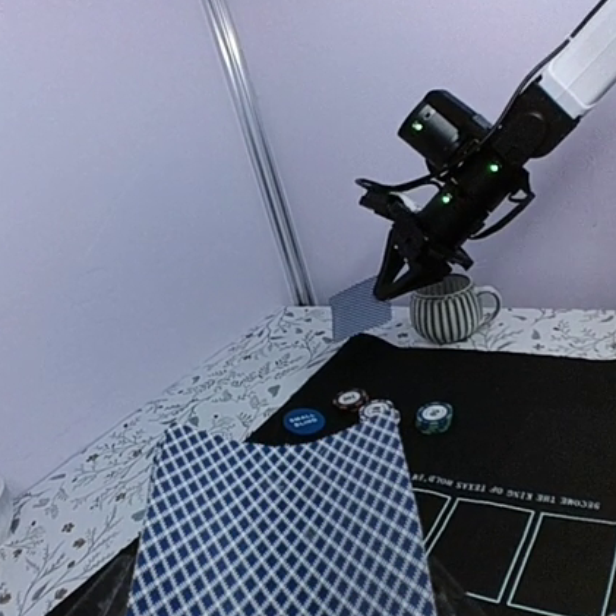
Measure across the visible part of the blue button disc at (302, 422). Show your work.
Actual span ≈ 4.6 cm
Opposite edges: (284, 422), (324, 422)
Apparent span = 324 − 284 = 40 px
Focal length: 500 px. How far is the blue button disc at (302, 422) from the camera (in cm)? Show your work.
Depth = focal length × actual span ÷ apparent span = 500 × 4.6 ÷ 40 = 57.5 cm
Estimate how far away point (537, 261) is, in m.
0.700
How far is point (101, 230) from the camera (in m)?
0.692
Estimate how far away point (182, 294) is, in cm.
81.1
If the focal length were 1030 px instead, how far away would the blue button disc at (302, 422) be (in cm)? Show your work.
Depth = focal length × actual span ÷ apparent span = 1030 × 4.6 ÷ 40 = 118.5 cm
